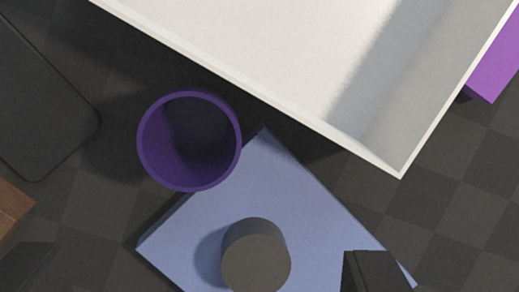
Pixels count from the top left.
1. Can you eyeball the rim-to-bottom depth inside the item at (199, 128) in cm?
7 cm.
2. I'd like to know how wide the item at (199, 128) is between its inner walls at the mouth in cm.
6 cm.
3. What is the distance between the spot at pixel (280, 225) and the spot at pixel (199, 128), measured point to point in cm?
9 cm.
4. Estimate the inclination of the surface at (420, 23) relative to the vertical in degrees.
90°.
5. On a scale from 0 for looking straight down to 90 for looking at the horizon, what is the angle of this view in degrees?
15°.
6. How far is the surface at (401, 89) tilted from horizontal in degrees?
90°.
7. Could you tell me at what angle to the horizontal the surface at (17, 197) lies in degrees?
90°.
